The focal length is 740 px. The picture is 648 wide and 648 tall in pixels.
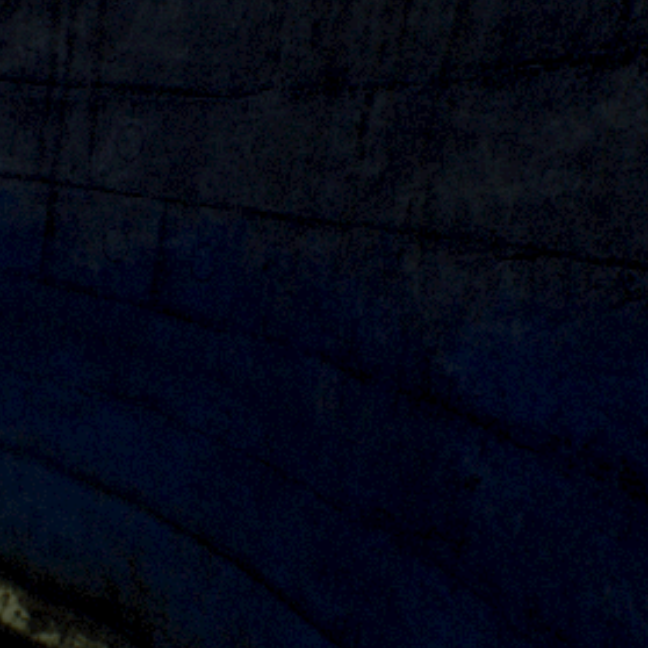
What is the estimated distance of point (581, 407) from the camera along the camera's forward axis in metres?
1.34

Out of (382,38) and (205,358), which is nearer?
(382,38)

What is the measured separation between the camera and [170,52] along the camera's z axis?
220 centimetres

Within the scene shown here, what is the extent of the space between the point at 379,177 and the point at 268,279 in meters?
0.44

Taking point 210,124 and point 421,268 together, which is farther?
point 210,124

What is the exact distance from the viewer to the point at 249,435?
2.08 metres

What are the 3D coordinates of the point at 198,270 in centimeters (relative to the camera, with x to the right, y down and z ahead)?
(-38, -16, 218)

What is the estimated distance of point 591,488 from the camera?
1.32m

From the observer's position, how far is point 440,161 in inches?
65.1

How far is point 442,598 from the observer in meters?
1.59

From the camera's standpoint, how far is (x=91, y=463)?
2.43 m

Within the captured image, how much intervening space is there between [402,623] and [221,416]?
29.8 inches

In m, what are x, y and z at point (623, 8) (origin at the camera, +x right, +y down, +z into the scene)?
(0.48, -0.53, 1.32)

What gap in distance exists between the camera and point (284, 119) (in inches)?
78.3

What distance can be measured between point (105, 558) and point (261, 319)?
41.2 inches

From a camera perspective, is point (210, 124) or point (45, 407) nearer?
point (210, 124)

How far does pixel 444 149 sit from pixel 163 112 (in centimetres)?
98

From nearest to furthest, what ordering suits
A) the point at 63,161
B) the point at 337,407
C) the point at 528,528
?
the point at 528,528 → the point at 337,407 → the point at 63,161

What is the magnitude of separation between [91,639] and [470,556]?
1506 millimetres

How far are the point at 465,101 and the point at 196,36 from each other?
3.11 ft

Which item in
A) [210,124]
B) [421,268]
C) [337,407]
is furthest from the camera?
[210,124]

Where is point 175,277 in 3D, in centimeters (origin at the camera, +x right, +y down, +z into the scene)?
(-47, -14, 224)

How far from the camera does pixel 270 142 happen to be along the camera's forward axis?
2.02m
